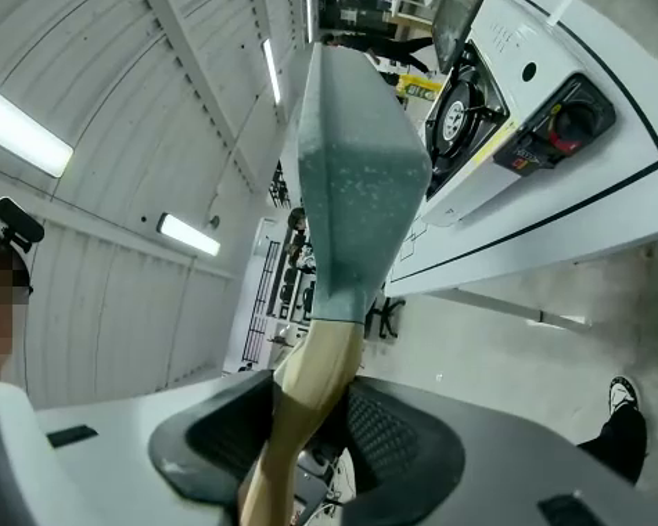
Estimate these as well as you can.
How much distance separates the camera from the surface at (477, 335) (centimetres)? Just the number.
115.4
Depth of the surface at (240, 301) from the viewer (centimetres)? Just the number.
437.4
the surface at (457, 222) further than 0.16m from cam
yep
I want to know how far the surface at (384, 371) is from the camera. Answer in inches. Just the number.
95.7
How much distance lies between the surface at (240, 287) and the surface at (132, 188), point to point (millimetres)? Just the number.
3103
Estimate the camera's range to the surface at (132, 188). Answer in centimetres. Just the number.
145.9
